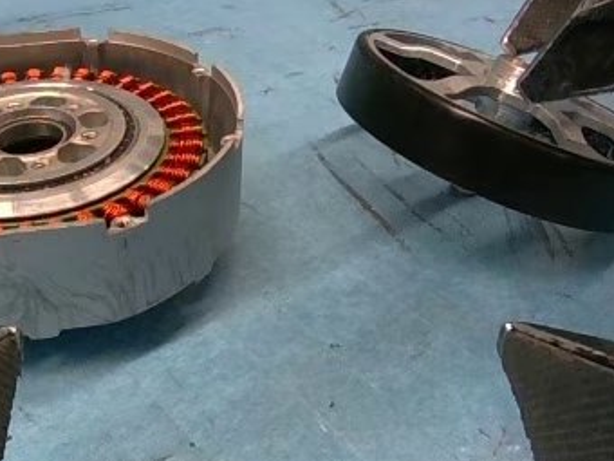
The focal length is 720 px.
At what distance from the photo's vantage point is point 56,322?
130 mm

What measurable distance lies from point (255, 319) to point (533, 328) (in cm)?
7.5

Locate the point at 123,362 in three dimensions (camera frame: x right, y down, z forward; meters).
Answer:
(-0.039, 0.028, 0.144)

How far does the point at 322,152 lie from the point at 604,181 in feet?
0.262

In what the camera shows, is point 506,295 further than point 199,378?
Yes

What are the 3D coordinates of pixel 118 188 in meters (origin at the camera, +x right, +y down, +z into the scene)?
(-0.038, -0.008, 0.137)

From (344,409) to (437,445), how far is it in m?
0.019

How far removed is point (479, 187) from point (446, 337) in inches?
1.39

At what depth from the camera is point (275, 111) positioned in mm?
236

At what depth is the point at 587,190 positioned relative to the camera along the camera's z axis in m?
0.168

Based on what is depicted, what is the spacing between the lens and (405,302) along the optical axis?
170 mm

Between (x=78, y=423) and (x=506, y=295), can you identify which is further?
(x=506, y=295)

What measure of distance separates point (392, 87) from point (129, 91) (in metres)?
0.063

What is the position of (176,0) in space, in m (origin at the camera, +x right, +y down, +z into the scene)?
(-0.058, -0.100, 0.310)

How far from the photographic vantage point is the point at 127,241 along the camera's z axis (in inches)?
4.90

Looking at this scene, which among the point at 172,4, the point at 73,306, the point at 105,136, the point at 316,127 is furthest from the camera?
the point at 172,4

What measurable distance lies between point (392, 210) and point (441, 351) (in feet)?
0.165

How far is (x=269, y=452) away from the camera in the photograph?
13.2 cm

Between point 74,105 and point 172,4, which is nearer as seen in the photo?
point 74,105

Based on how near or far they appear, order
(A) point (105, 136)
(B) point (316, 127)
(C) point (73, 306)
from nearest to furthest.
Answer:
(C) point (73, 306)
(A) point (105, 136)
(B) point (316, 127)

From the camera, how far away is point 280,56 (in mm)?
270

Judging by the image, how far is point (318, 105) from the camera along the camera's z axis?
0.241 metres

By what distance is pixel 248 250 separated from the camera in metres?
0.179
